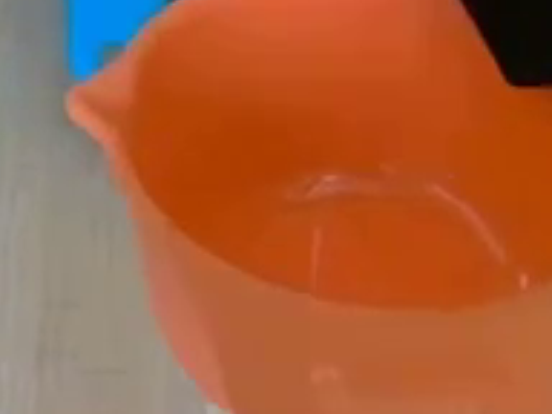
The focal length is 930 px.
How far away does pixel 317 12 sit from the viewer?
16.1 centimetres

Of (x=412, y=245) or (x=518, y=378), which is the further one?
(x=412, y=245)

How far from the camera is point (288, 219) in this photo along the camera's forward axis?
16.2 centimetres

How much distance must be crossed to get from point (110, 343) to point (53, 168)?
0.240 feet

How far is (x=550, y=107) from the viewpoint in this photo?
6.05 inches

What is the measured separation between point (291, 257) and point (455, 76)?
4.1 centimetres

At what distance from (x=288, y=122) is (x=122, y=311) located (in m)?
0.133

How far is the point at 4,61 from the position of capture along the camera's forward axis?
34.9cm

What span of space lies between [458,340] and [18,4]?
0.307 m

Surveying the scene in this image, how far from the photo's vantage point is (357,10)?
161 millimetres

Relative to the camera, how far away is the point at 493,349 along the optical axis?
106mm

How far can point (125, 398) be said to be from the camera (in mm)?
258

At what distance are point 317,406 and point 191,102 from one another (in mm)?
65

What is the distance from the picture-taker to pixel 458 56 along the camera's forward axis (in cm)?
16.0

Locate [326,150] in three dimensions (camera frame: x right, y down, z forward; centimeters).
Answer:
(0.9, -0.9, 16.6)

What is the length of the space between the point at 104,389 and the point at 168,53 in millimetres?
136

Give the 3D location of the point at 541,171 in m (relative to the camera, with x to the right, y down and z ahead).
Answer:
(0.044, -0.006, 0.153)

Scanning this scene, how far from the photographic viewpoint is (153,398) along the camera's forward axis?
0.260 meters

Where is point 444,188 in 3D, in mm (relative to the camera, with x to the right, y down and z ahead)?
(30, -3, 164)
